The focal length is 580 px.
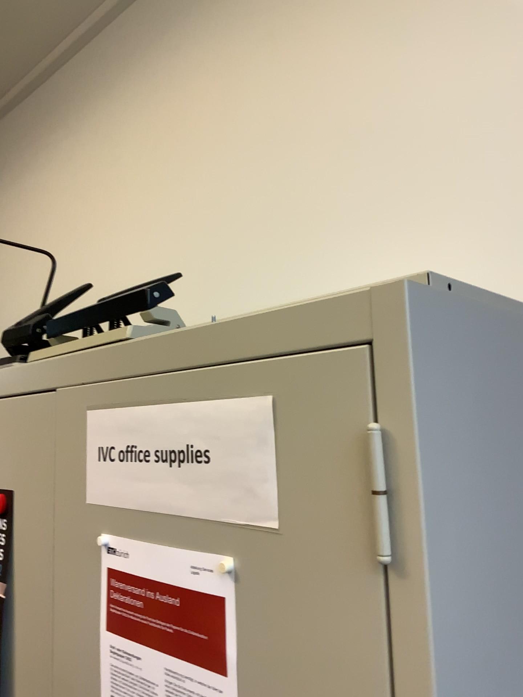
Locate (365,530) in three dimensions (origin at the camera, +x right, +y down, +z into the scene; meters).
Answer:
(0.07, 0.13, 0.40)

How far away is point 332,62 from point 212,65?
0.40 m

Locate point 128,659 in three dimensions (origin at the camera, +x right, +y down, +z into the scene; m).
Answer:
(-0.13, 0.32, 0.58)

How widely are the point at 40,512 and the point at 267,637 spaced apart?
0.41m

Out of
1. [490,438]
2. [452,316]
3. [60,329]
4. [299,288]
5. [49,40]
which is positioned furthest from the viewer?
[49,40]

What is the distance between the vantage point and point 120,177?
1688 millimetres

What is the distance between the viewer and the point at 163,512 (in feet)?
1.83

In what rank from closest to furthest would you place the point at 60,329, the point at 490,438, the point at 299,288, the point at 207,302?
1. the point at 490,438
2. the point at 60,329
3. the point at 299,288
4. the point at 207,302

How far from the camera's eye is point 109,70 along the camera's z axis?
1.77m

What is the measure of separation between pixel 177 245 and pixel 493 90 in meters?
0.81

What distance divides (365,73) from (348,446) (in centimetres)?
90

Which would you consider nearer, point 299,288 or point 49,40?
point 299,288

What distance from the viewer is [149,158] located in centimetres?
159

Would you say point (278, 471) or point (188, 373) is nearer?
point (278, 471)

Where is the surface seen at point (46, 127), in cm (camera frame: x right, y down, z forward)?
(-76, -76, 207)

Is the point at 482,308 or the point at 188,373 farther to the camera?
the point at 188,373

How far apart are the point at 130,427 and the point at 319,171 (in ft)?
2.42

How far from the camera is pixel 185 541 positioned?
1.76 ft

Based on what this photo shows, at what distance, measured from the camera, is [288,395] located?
462 mm

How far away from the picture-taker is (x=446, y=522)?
404mm

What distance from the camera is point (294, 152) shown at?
1.21 m

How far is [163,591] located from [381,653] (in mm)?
233

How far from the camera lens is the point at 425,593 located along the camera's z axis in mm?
375
